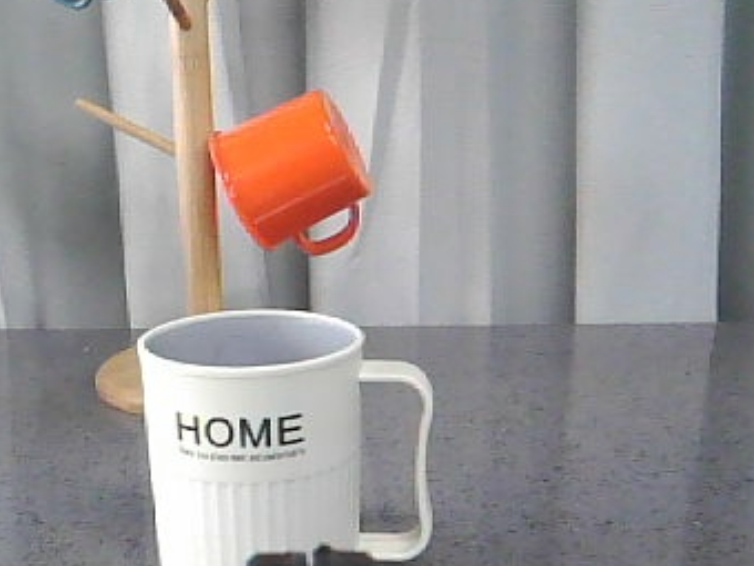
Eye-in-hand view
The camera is 20.7 centimetres above the table.
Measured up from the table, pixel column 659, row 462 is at 0.0 centimetres.
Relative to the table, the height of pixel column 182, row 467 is 6.1 centimetres.
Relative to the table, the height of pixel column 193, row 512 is 4.4 centimetres.
